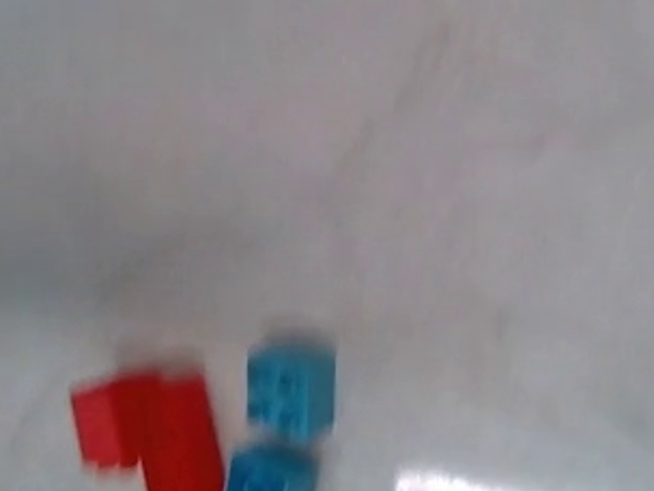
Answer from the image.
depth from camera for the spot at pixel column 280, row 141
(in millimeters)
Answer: Roughly 355 mm from the viewpoint.
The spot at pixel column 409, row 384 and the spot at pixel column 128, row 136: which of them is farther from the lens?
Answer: The spot at pixel column 128, row 136 sits farther back.
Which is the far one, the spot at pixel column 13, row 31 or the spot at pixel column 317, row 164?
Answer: the spot at pixel column 13, row 31
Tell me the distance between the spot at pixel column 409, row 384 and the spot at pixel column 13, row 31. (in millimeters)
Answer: They're about 290 mm apart.
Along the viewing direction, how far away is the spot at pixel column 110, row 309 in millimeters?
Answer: Estimated at 431 mm.
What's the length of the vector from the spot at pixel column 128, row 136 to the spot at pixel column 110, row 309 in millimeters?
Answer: approx 89 mm
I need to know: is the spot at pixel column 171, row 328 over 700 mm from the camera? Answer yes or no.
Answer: no
